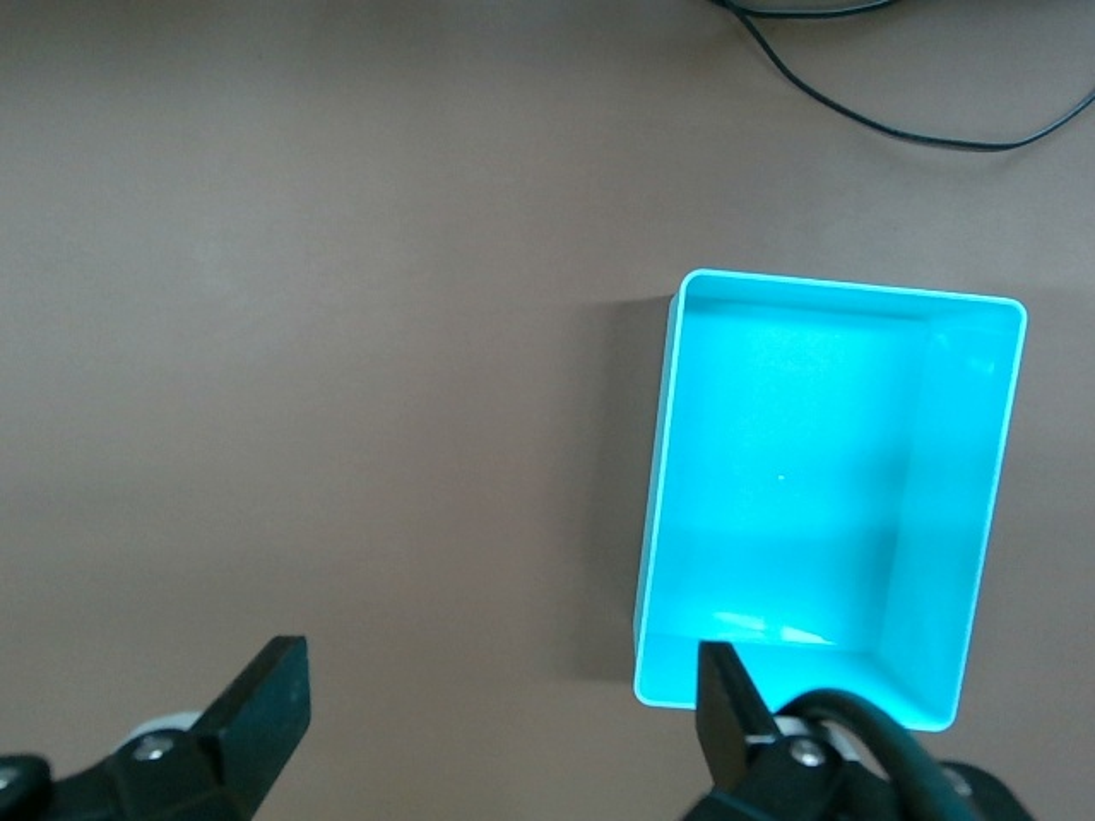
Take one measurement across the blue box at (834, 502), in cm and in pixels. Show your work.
True size ≈ 24.1 cm
Edges: (650, 481), (990, 520)
Apparent size = √((990 - 650)² + (520 - 481)²) = 342 px
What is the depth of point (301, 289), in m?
0.55
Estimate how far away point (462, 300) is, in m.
0.55
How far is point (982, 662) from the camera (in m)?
0.58
